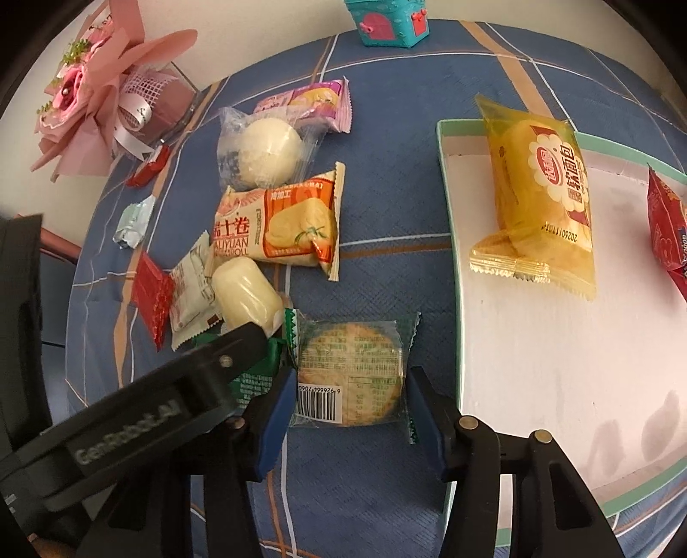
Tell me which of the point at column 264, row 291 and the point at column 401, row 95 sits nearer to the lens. The point at column 264, row 291
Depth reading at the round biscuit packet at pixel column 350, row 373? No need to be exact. 11 cm
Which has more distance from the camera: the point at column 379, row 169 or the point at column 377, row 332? The point at column 379, row 169
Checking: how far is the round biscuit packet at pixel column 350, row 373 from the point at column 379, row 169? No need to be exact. 13 cm
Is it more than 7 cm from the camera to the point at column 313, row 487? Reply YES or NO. YES
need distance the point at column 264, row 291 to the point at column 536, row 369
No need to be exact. 15 cm
